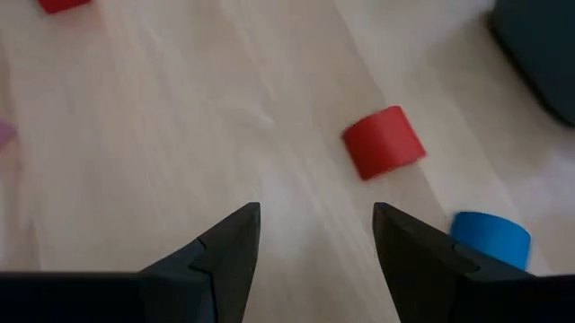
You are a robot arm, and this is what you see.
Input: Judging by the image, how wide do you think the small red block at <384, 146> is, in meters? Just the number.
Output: 0.034
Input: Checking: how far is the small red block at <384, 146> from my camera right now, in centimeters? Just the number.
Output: 14.4
